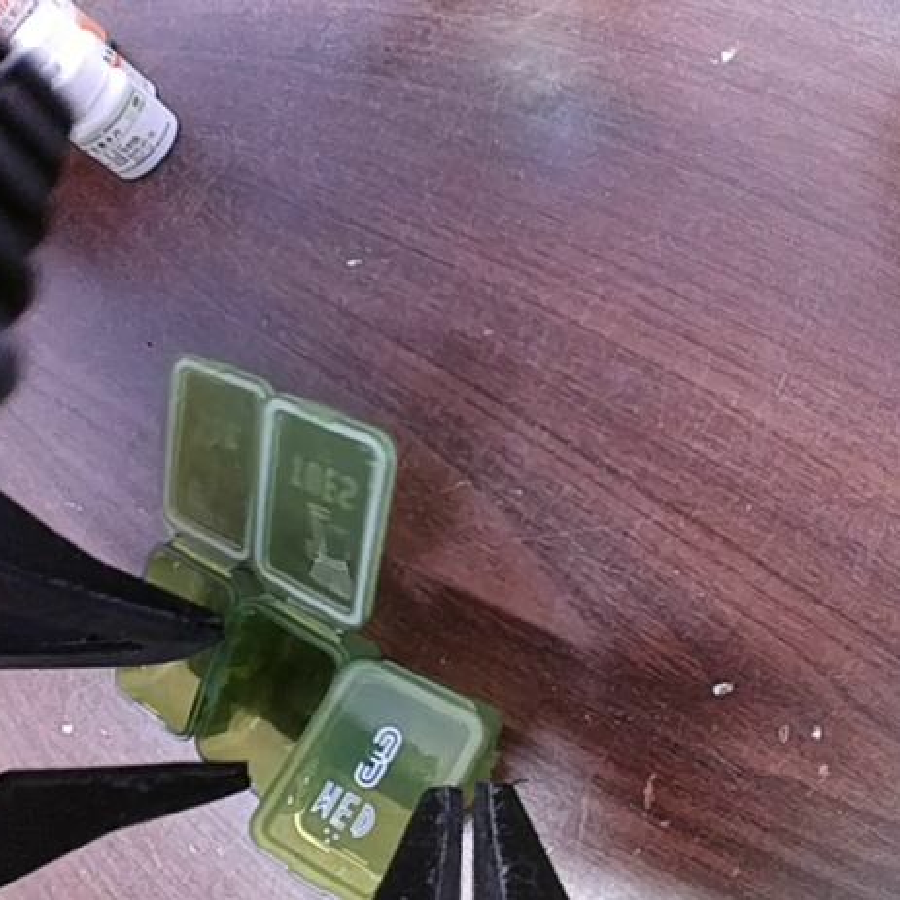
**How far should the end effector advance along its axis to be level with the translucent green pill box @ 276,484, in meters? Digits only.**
0.056

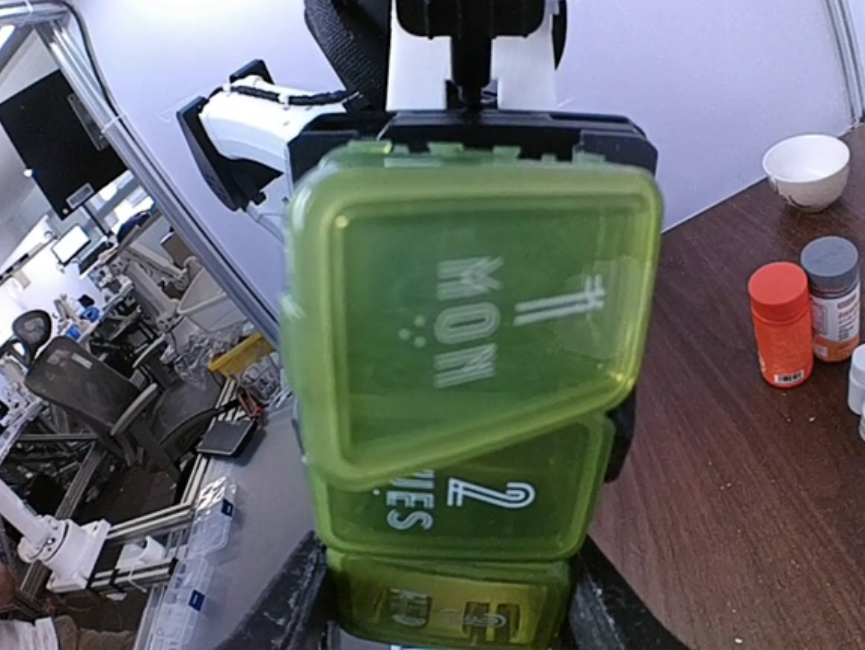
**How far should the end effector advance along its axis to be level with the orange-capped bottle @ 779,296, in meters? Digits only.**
0.248

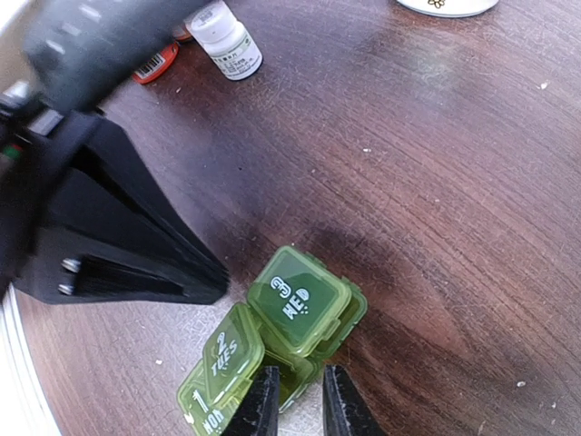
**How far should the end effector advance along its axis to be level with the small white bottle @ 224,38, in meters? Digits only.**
0.130

